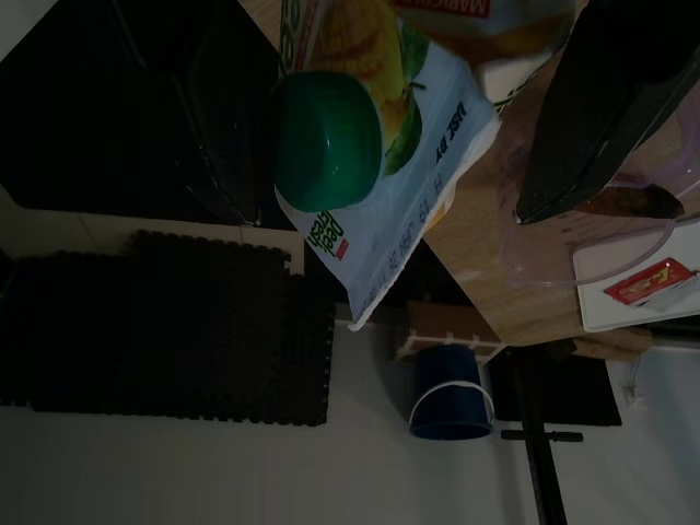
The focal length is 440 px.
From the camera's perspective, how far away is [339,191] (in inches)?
3.59

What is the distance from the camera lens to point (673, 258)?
0.428 metres

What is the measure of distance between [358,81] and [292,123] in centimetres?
1.6

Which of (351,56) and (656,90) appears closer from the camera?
(656,90)

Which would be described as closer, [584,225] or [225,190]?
[225,190]

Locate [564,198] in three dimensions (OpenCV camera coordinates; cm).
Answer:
(4.2, -1.3, 8.6)

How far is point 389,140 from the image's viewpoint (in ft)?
0.279

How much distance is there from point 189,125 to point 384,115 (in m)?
0.036

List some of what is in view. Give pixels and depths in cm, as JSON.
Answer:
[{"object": "green cap", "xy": [325, 139], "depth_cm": 8.4}]

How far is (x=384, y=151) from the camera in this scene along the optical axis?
0.087m

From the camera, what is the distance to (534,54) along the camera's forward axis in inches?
2.95

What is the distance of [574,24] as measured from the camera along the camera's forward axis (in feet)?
0.261

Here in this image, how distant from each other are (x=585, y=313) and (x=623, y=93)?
0.528 metres

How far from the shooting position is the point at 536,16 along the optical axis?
75 millimetres

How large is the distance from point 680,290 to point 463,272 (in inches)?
9.60

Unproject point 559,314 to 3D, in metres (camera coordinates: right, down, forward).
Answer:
(0.260, 0.060, 0.544)

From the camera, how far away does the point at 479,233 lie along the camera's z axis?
379mm

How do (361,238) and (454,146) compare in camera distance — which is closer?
(454,146)
